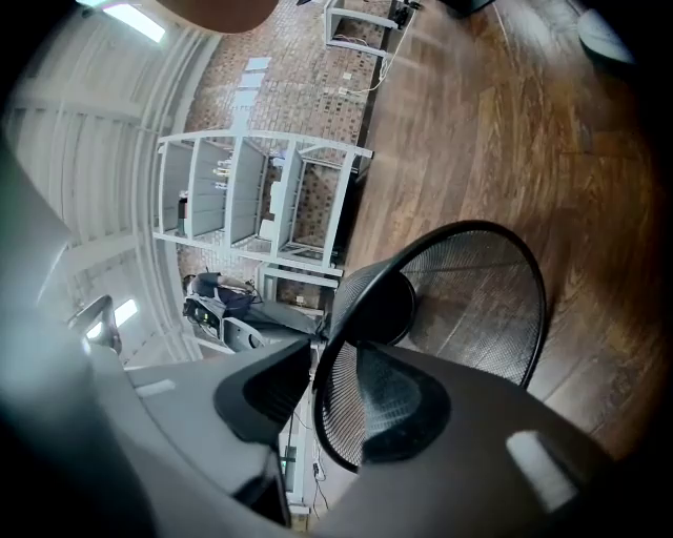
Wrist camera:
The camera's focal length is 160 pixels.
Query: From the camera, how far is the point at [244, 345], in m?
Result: About 1.091 m.
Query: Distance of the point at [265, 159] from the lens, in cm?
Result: Estimated at 134.4 cm.
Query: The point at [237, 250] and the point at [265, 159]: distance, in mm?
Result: About 982 mm, straight-line.
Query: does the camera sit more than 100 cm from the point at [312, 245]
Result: yes
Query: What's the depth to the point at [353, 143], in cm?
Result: The depth is 134.1 cm.
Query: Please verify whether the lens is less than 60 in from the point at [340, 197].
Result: yes
